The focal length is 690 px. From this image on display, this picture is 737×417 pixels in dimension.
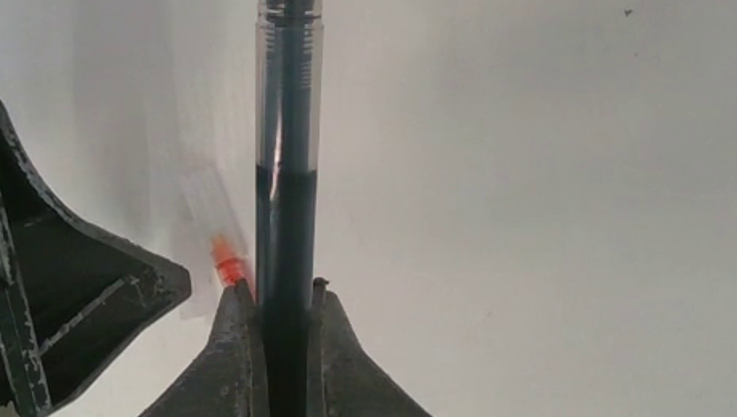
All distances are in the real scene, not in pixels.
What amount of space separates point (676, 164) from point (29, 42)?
29.6cm

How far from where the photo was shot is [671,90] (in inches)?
8.40

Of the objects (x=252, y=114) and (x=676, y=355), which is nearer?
(x=676, y=355)

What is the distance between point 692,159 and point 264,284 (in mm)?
150

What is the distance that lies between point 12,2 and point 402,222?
245 millimetres

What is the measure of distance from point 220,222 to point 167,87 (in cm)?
6.6

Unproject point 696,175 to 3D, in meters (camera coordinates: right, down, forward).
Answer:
(0.094, -0.009, 0.210)

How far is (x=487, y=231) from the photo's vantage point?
0.769 ft

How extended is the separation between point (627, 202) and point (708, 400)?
0.199ft

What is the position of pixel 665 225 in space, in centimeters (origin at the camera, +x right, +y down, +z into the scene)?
(8.6, 0.5, 21.3)

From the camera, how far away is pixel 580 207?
0.223 metres

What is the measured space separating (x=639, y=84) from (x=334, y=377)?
16.2cm

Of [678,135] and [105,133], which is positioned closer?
[678,135]

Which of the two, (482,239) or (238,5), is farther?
(238,5)

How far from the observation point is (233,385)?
8.9 centimetres

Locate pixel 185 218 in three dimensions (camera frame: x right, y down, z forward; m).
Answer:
(-0.078, 0.004, 0.288)

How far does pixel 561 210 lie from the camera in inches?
8.86

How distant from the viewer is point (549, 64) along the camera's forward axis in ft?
0.748

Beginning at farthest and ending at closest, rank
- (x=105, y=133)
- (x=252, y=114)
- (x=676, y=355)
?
(x=105, y=133)
(x=252, y=114)
(x=676, y=355)

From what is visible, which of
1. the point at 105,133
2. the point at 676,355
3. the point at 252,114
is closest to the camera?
the point at 676,355

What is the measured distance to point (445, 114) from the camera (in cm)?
24.2

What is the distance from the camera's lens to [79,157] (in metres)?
0.316

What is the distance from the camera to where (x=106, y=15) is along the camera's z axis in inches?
12.30
